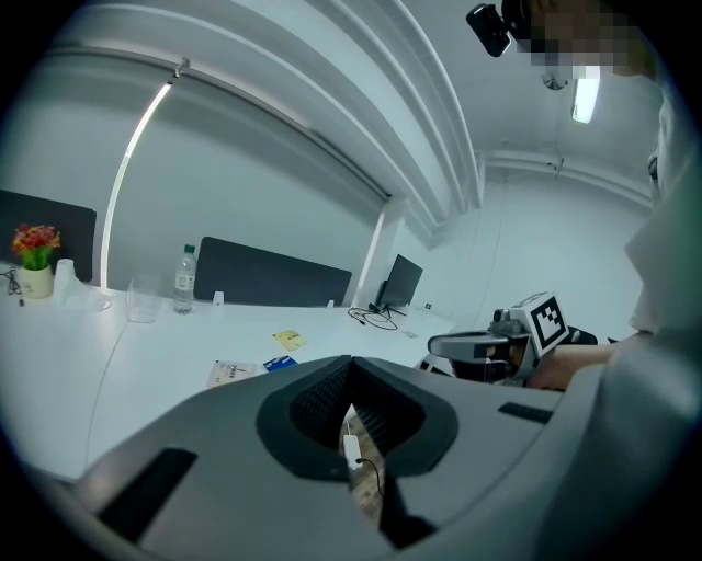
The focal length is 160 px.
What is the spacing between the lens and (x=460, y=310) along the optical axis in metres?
1.80

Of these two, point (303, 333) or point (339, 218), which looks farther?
point (339, 218)

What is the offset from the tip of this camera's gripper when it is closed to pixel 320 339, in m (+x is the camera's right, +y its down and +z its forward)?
(-0.123, 0.182, 0.493)

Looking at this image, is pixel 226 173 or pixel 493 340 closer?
pixel 493 340

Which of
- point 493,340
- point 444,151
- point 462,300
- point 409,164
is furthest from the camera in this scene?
point 462,300

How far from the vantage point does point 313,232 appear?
1067 mm

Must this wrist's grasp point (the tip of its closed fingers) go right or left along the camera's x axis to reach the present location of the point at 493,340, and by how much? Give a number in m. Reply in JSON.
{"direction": "right", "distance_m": 0.172}

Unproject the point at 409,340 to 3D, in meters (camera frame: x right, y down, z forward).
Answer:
(0.328, 0.353, 0.870)

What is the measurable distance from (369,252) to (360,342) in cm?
99.5

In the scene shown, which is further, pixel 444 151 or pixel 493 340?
pixel 444 151

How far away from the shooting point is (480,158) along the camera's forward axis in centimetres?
143.4

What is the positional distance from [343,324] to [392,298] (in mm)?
558

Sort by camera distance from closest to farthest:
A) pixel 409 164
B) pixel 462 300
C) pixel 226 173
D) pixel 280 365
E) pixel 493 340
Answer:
pixel 493 340, pixel 280 365, pixel 226 173, pixel 409 164, pixel 462 300

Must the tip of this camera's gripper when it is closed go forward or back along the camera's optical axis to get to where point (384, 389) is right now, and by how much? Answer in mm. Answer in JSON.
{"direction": "back", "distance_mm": 42}

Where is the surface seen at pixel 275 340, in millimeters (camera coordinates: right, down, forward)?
(-243, 203, 491)

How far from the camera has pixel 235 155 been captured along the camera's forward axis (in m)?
0.61

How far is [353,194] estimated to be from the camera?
3.976ft

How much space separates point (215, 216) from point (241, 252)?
337 millimetres

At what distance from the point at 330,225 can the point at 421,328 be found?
1026 millimetres

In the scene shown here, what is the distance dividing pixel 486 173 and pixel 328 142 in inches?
90.11

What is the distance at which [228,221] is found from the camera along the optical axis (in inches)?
27.69

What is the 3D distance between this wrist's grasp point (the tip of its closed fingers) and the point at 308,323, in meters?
0.63

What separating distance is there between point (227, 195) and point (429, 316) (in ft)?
6.69

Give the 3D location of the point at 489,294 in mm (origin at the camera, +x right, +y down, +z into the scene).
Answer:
(1632, 197, 1617)

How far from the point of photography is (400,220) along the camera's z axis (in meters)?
1.39

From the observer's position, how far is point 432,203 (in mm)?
1687

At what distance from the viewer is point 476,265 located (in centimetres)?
175.3
